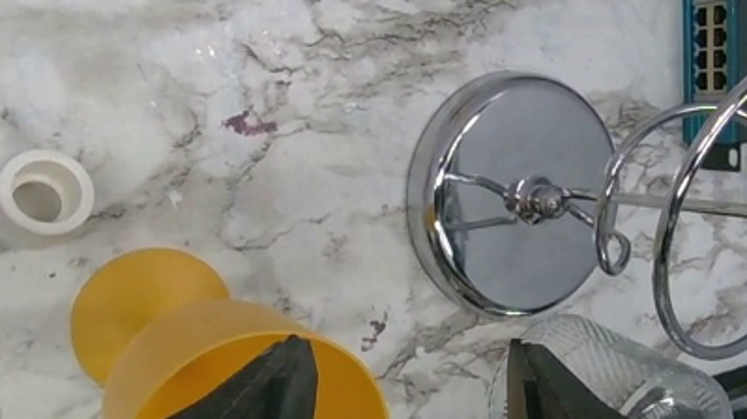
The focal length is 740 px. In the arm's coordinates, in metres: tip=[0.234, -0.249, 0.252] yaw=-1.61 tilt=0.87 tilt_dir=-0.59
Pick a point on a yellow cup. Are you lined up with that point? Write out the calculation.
Yellow cup: at (160, 333)
Spot straight below the gripper: (162, 238)
Offset right in the image ≈ -0.027 m
Offset up in the image ≈ -0.014 m
Image right, in the arm's axes = (cos(yaw), sin(yaw)) = (cos(-1.61), sin(-1.61)) = (-0.039, -0.999)
Image up, in the arm's axes = (-sin(yaw), cos(yaw)) = (0.999, -0.039)
Move = offset right × image right + offset up × image up = -0.027 × (-0.039, -0.999) + (-0.014) × (0.999, -0.039) = (-0.013, 0.028) m
Target = tip + move = (0.234, -0.249) + (-0.013, 0.028) = (0.221, -0.221) m
Distance to move = √((-0.013)² + 0.028²) = 0.031 m
Lined up (within 0.02 m)? 0.031 ≥ 0.02, so no
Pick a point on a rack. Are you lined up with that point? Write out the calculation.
Rack: at (504, 238)
Spot straight below the gripper: (162, 238)
Offset right in the image ≈ 0.187 m
Offset up in the image ≈ -0.011 m
Image right, in the arm's axes = (cos(yaw), sin(yaw)) = (cos(-1.61), sin(-1.61)) = (-0.039, -0.999)
Image up, in the arm's axes = (-sin(yaw), cos(yaw)) = (0.999, -0.039)
Move = offset right × image right + offset up × image up = 0.187 × (-0.039, -0.999) + (-0.011) × (0.999, -0.039) = (-0.018, -0.186) m
Target = tip + move = (0.234, -0.249) + (-0.018, -0.186) = (0.216, -0.435) m
Distance to move = √((-0.018)² + (-0.186)²) = 0.187 m
Lined up (within 0.02 m)? 0.187 ≥ 0.02, so no
